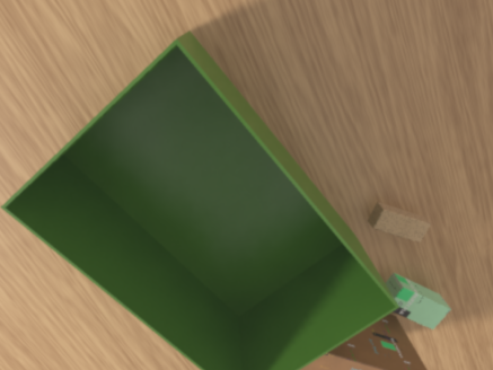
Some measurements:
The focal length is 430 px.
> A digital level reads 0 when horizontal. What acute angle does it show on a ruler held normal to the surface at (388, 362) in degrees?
0
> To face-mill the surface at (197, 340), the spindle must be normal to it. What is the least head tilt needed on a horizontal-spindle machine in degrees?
0
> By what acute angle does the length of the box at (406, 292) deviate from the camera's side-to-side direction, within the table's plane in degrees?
28
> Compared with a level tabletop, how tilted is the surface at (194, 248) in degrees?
0
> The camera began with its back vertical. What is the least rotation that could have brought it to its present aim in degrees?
69
